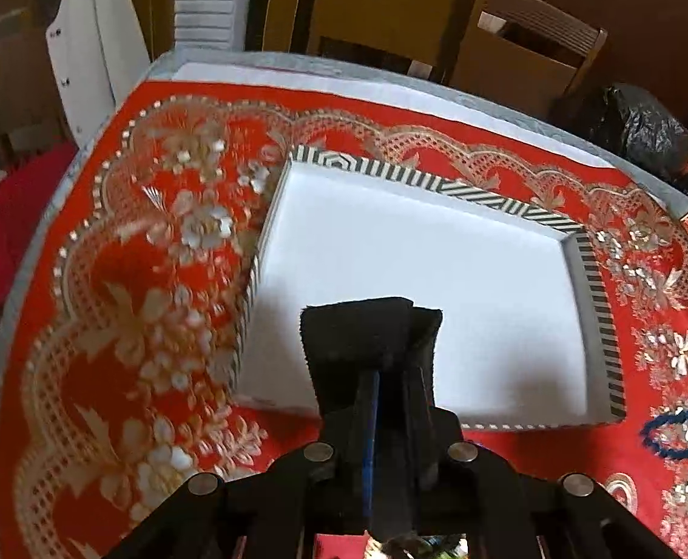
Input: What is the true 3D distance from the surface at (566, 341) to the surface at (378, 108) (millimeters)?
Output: about 357mm
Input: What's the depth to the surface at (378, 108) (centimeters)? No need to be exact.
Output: about 45cm
